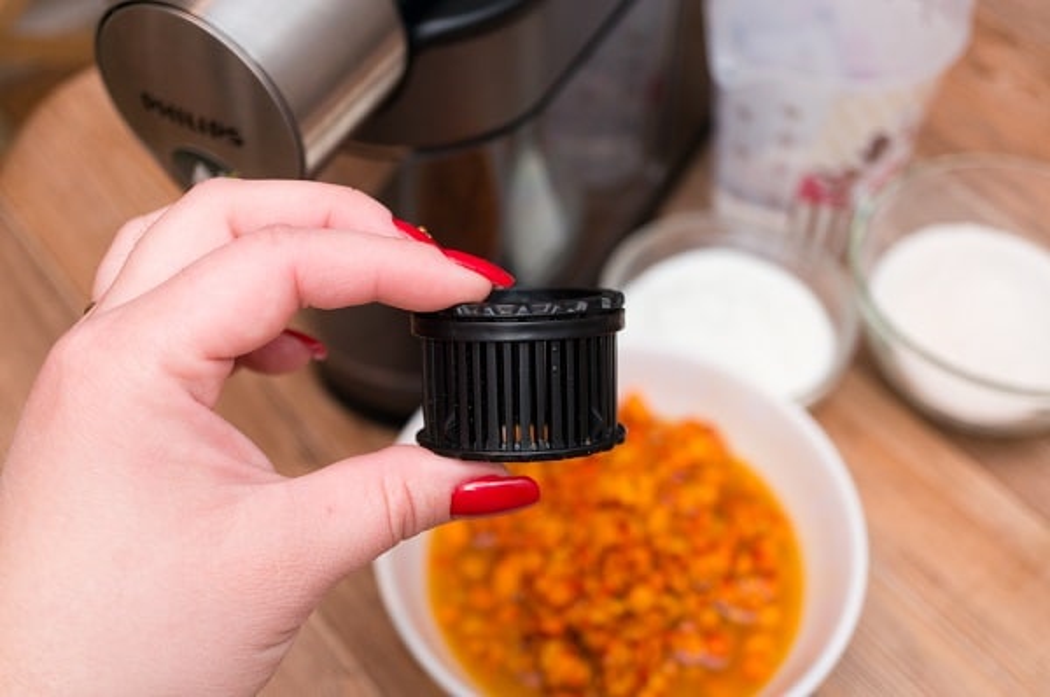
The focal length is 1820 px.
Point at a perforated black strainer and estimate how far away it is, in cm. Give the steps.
Position in the image: (522, 375)
Edges: (424, 398), (615, 354)
Size in the image = √((615 − 424)² + (398 − 354)²) = 196 px
Actual size ≈ 4.3 cm
Distance from the camera = focal length × actual size ÷ size in the image = 1820 × 4.3 ÷ 196 = 39.9 cm
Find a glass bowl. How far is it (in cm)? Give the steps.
Position in the image: (739, 300)
Edges: (613, 253), (854, 344)
Size in the image = √((854 − 613)² + (344 − 253)²) = 258 px
Actual size ≈ 9.4 cm
Distance from the camera = focal length × actual size ÷ size in the image = 1820 × 9.4 ÷ 258 = 66.3 cm
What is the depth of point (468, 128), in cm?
50.2
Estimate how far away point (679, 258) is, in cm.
67.8
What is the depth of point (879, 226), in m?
0.655
